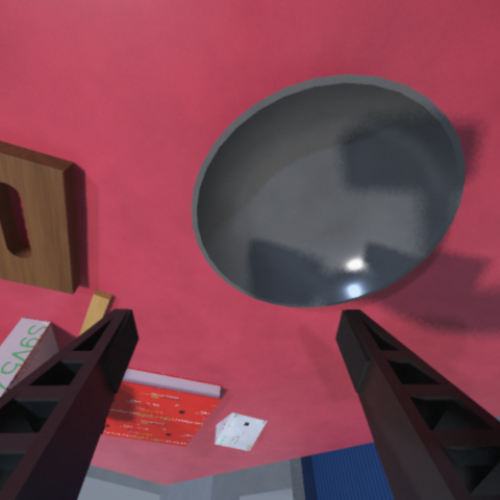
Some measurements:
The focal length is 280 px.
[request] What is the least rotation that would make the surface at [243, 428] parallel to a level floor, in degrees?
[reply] 26
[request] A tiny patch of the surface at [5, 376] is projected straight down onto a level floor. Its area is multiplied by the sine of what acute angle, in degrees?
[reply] 0
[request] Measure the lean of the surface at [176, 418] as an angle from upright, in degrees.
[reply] 90
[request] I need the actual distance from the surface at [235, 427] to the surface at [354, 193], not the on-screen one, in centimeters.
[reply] 37.3
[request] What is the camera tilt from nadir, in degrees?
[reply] 39
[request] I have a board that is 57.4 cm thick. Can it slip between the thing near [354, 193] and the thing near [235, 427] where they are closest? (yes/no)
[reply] no
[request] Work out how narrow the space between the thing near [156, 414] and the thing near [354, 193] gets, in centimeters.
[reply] 19.0
